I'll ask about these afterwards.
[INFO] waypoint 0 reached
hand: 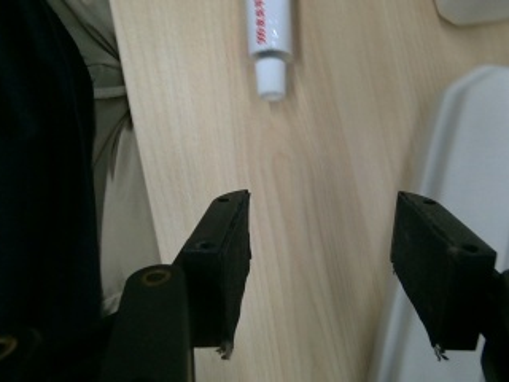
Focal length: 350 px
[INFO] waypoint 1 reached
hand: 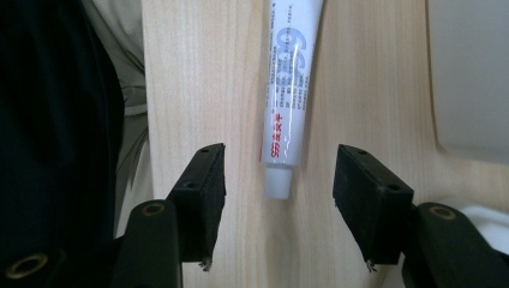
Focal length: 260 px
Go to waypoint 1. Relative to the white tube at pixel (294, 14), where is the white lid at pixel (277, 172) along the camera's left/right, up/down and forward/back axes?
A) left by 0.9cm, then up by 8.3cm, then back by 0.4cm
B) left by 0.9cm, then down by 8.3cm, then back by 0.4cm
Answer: B)
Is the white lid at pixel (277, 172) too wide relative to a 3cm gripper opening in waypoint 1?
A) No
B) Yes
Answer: A)
